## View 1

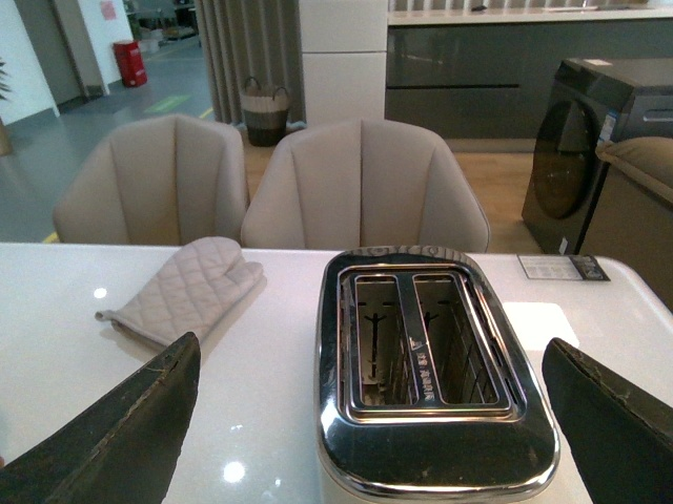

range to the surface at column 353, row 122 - 91.8cm
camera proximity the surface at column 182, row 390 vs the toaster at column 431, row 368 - the surface at column 182, row 390
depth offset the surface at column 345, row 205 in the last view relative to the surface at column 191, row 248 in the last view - 18.0cm
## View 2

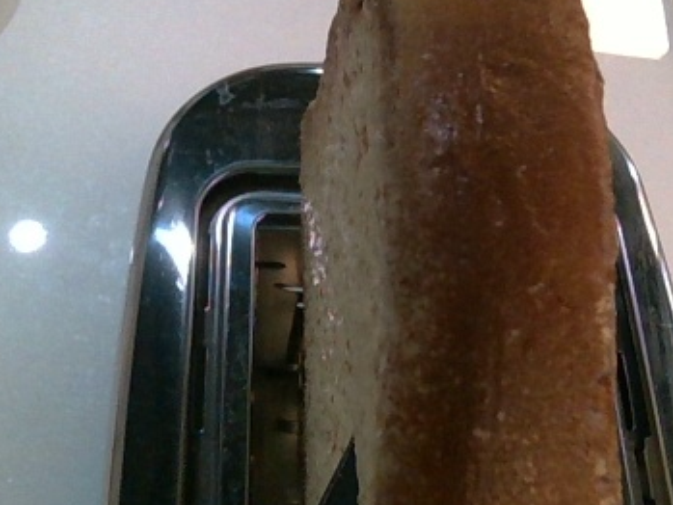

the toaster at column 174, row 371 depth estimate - 19.0cm
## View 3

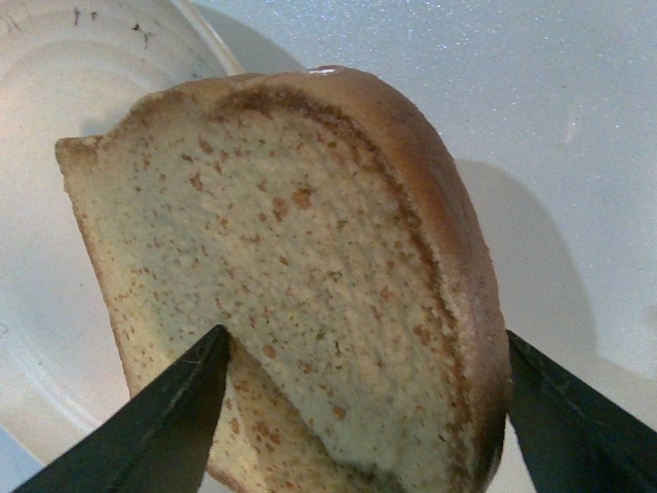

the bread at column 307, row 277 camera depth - 8.0cm
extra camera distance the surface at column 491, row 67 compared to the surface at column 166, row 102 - 2.0cm
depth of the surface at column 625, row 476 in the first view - 7.6cm
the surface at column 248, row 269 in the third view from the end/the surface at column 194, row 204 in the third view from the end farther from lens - the surface at column 194, row 204 in the third view from the end
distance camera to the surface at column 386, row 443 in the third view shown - 7.8cm
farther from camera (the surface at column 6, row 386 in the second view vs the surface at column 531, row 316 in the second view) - the surface at column 6, row 386 in the second view
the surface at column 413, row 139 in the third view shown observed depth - 6.4cm
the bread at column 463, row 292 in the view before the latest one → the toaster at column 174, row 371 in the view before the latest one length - 14.2cm
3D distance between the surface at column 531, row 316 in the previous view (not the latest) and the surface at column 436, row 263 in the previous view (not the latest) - 0.9cm
